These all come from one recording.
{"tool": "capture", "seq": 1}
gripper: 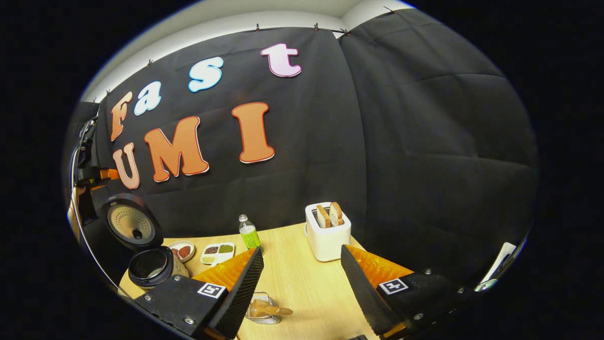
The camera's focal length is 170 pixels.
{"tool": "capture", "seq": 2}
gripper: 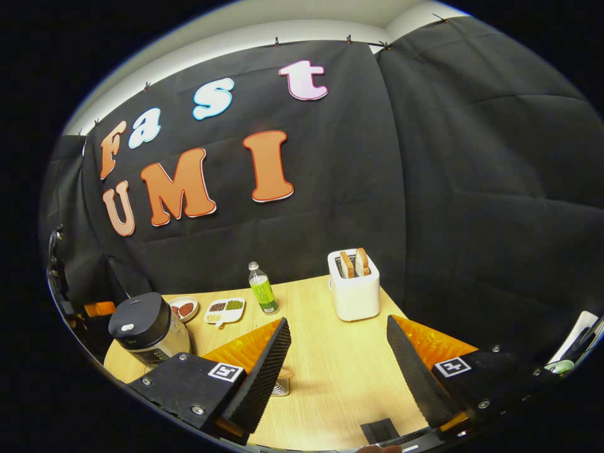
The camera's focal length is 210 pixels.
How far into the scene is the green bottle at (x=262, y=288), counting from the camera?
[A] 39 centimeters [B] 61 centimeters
[B] 61 centimeters

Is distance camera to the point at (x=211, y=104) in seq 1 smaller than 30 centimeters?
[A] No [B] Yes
[A] No

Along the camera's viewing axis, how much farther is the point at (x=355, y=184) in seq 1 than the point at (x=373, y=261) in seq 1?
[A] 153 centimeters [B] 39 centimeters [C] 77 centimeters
[C] 77 centimeters

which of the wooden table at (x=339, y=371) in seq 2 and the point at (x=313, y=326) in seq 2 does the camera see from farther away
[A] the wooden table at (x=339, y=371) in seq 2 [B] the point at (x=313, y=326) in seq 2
[B] the point at (x=313, y=326) in seq 2

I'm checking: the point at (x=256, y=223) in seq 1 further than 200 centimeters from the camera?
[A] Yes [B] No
[B] No

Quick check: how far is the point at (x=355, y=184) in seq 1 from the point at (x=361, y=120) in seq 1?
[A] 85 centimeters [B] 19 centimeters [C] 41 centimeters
[C] 41 centimeters

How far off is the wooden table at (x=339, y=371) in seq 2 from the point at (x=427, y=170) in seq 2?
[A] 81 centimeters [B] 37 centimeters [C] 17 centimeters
[A] 81 centimeters

